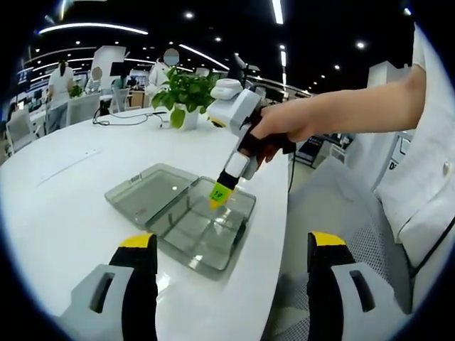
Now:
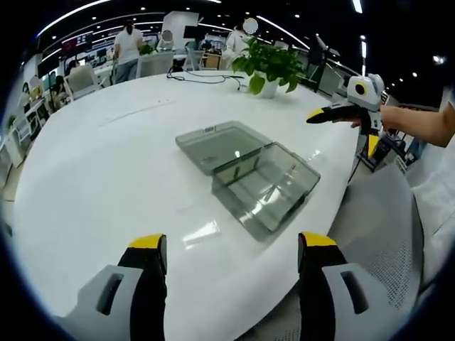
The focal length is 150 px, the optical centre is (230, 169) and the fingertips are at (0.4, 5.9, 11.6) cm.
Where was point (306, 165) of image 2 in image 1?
[238, 190]
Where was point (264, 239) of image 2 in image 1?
[219, 277]
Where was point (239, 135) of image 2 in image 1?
[166, 177]
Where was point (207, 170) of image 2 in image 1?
[141, 223]
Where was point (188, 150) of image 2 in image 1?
[119, 206]
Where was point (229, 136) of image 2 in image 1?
[156, 180]
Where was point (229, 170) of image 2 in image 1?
[162, 219]
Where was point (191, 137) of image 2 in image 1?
[120, 191]
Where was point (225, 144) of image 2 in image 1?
[153, 191]
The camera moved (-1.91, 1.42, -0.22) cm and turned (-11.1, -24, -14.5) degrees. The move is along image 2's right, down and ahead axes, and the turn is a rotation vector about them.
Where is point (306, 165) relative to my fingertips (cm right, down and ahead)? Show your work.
In image 1: (238, 190)
Lens distortion: small
Corrected for the turn = (238, 190) rotated by (11.1, 24, 14.5) degrees = (303, 171)
Disparity in y = 171 − 165 = 6 px, too small to triangulate
Depth ≈ 25.9 cm
Right of the camera ≈ 14.4 cm
Down from the camera ≈ -0.8 cm
Offset = (right, down, depth) − fingertips = (14.4, -0.8, 25.9) − (0.4, 5.9, 11.6) = (14.0, -6.7, 14.3) cm
Between the fingers? no
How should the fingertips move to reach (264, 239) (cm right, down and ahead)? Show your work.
In image 1: (219, 277)
Lens distortion: too large to triangulate
Depth ≈ 19.3 cm
Right of the camera ≈ 4.7 cm
Down from the camera ≈ 9.9 cm
Offset = (right, down, depth) − fingertips = (4.7, 9.9, 19.3) − (0.4, 5.9, 11.6) = (4.3, 4.0, 7.7) cm
Between the fingers? no
